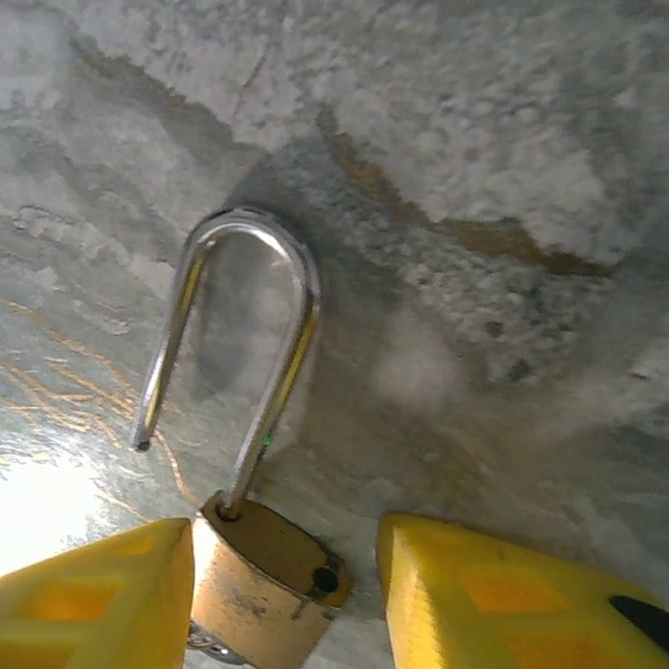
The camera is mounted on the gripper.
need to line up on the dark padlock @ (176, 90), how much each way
not in frame

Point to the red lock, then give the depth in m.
not in the image

